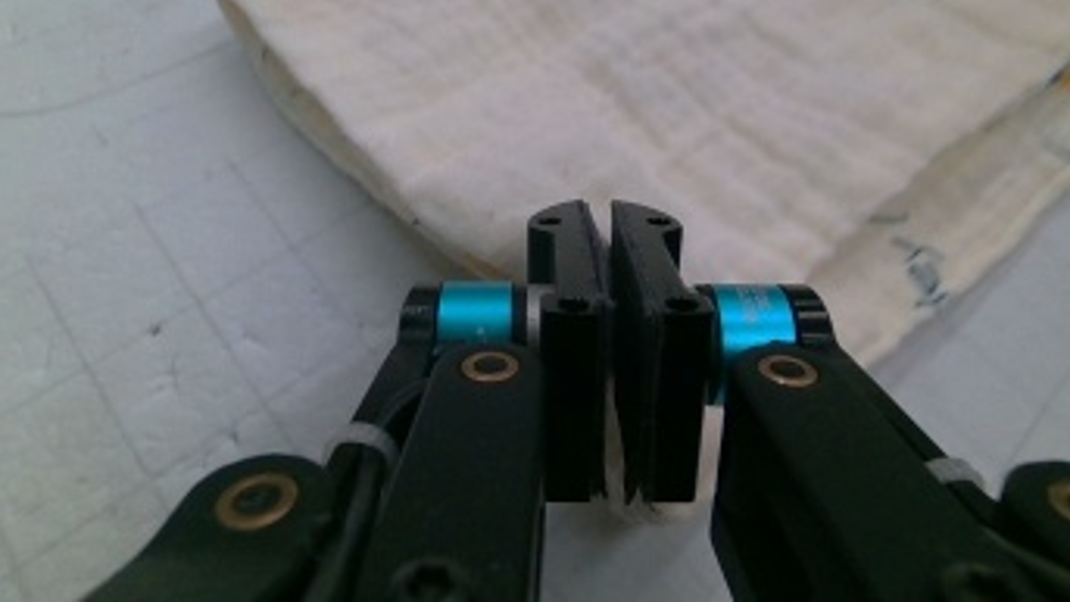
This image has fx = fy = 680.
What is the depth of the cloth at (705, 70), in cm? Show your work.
Actual size ≈ 20.6 cm
Edges: (260, 70), (1059, 70)
Apparent size = 1059 − 260 = 799 px
Depth = focal length × actual size ÷ apparent size = 680 × 20.6 ÷ 799 = 17.5 cm
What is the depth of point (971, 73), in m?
0.179
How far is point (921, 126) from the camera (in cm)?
16.5
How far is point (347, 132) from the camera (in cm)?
13.6
